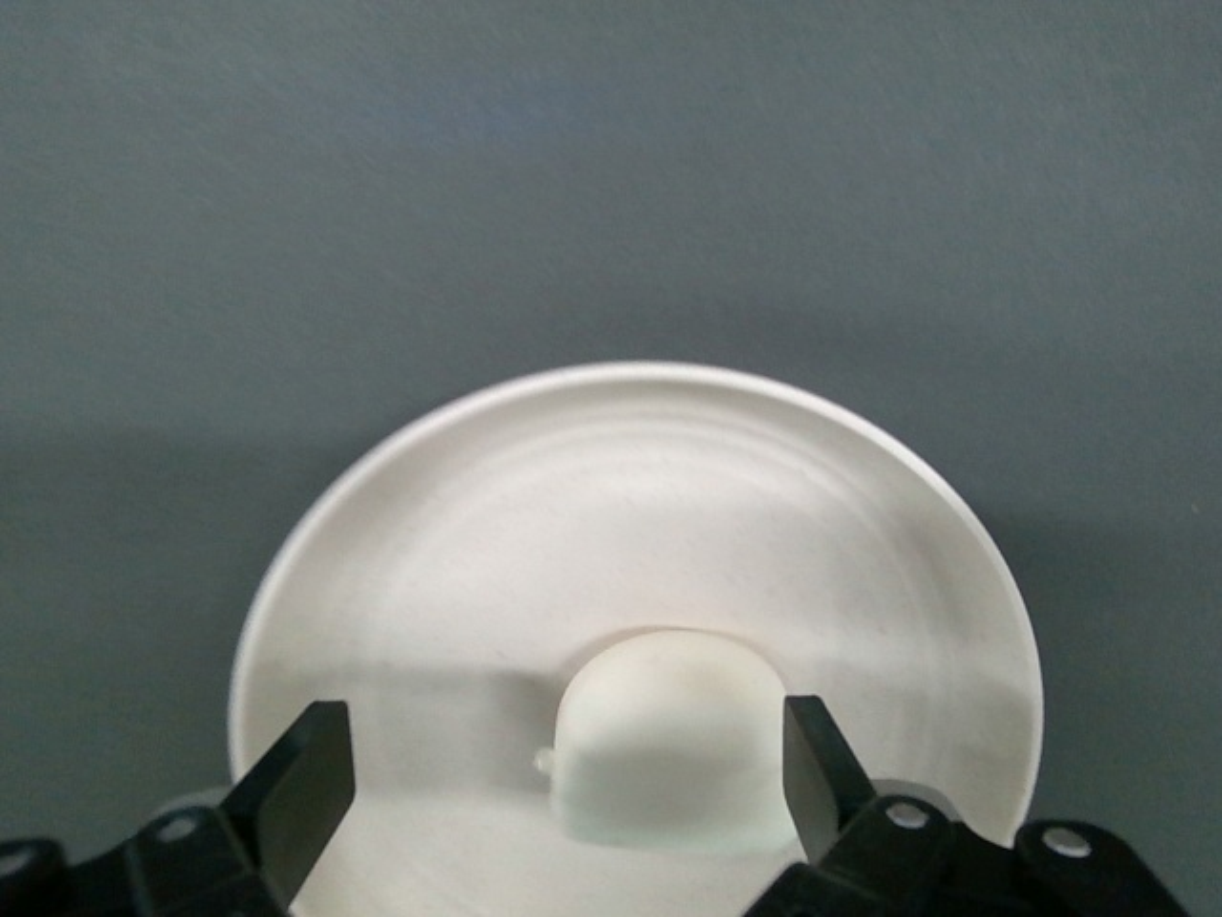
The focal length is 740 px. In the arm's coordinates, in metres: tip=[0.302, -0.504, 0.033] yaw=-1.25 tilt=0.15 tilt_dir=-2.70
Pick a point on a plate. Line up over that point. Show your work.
Plate: at (573, 497)
Spot straight below the gripper: (574, 693)
Gap right in the image ≈ 0.001 m
Gap up in the image ≈ 0.048 m
Image right, in the arm's axes = (cos(yaw), sin(yaw)) = (cos(-1.25), sin(-1.25)) = (0.315, -0.949)
Image up, in the arm's axes = (-sin(yaw), cos(yaw)) = (0.949, 0.315)
Move = gap right × image right + gap up × image up = 0.001 × (0.315, -0.949) + 0.048 × (0.949, 0.315) = (0.046, 0.014) m
Target = tip + move = (0.302, -0.504) + (0.046, 0.014) = (0.348, -0.490) m
Distance to move = √(0.046² + 0.014²) = 0.048 m
Already lined up (within 0.02 m)? 0.048 ≥ 0.02, so no
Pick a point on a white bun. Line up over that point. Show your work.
White bun: at (669, 749)
Spot straight below the gripper: (574, 693)
Gap right in the image ≈ 0.024 m
Gap up in the image ≈ -0.011 m
Image right, in the arm's axes = (cos(yaw), sin(yaw)) = (cos(-1.25), sin(-1.25)) = (0.315, -0.949)
Image up, in the arm's axes = (-sin(yaw), cos(yaw)) = (0.949, 0.315)
Move = gap right × image right + gap up × image up = 0.024 × (0.315, -0.949) + (-0.011) × (0.949, 0.315) = (-0.003, -0.026) m
Target = tip + move = (0.302, -0.504) + (-0.003, -0.026) = (0.299, -0.530) m
Distance to move = √((-0.003)² + (-0.026)²) = 0.026 m
Already lined up (within 0.02 m)? 0.026 ≥ 0.02, so no
